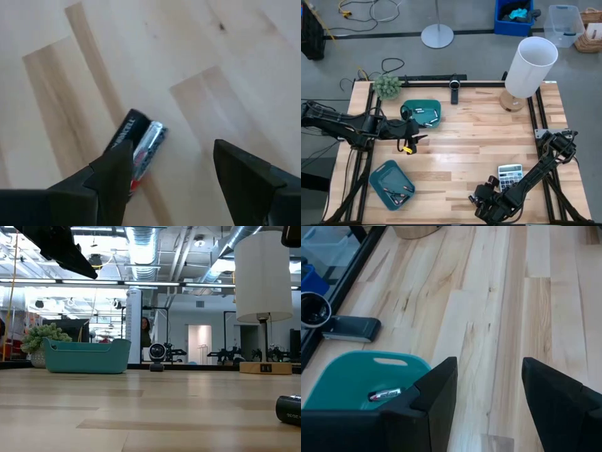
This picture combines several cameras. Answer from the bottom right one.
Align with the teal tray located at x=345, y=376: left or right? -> left
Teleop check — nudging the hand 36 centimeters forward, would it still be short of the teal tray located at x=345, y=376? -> nope
